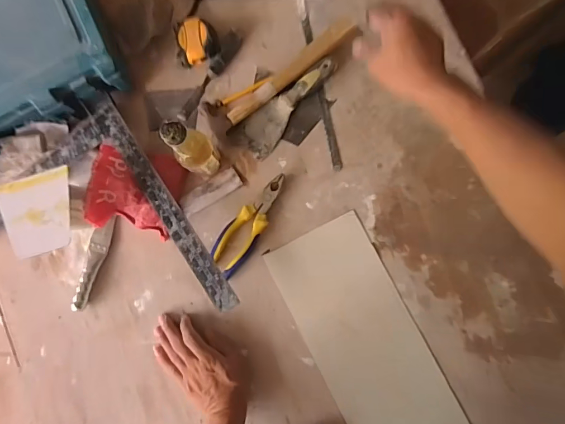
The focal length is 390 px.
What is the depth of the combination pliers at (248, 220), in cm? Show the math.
Edges: (282, 173), (222, 272)
Real span parallel to the image plane ~ 19.5 cm
Apparent span = sqrt((282 - 222)**2 + (272 - 173)**2) = 116 px
Distance from the camera = focal length * real span / apparent span = 390 * 19.5 / 116 = 65.6 cm
